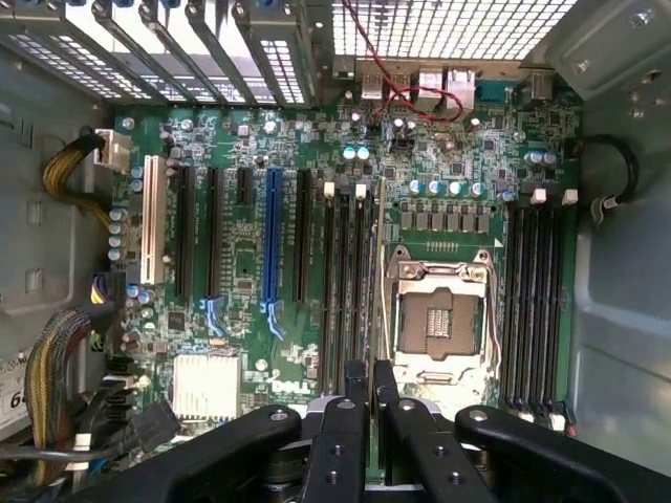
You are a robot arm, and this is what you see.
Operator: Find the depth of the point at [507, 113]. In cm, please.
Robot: About 27.9 centimetres from the camera.
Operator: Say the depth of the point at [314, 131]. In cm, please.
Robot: Maybe 28.3 centimetres.
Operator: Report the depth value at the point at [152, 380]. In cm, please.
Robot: Roughly 29.0 centimetres.
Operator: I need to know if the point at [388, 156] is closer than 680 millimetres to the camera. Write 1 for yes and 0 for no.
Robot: 1
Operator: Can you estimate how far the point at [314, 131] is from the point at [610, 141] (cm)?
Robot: I get 18.2 centimetres.
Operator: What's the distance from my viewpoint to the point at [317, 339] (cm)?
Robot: 28.6 centimetres from the camera.
